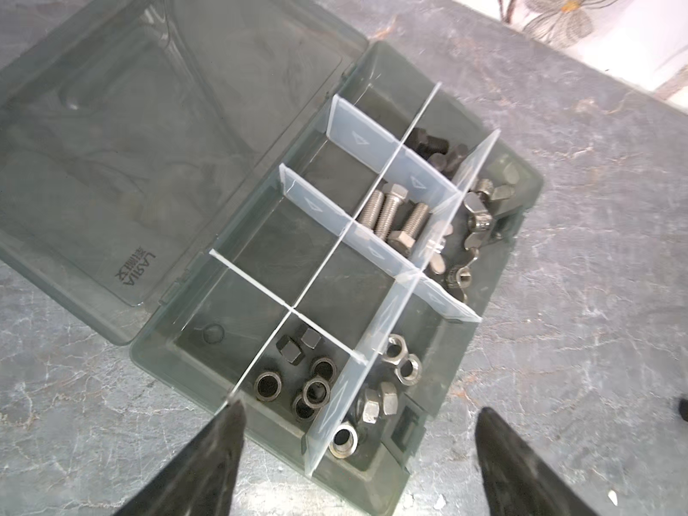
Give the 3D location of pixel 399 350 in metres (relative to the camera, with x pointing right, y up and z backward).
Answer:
(0.049, -0.074, -0.248)

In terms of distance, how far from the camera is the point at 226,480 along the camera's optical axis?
3.38 inches

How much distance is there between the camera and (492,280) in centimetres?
23.9

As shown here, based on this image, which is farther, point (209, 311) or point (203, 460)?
point (209, 311)

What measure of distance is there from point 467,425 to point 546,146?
1.001ft

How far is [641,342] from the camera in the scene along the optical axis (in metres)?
0.310

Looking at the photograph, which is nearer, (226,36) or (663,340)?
(226,36)

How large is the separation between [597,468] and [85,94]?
566mm

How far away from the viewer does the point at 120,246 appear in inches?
9.14

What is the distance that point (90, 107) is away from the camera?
0.799 feet

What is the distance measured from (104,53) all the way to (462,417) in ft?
1.410

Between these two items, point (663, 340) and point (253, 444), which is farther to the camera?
point (663, 340)

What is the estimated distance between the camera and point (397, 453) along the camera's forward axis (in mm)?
214

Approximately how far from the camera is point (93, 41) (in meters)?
0.251

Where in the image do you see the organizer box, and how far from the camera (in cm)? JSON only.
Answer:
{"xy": [152, 361], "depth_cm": 19.0}

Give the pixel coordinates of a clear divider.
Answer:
[259,353]

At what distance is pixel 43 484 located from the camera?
8.06 inches

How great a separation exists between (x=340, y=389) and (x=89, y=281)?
20.2 cm

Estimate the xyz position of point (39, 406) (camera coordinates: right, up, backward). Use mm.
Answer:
(-208, -94, -211)
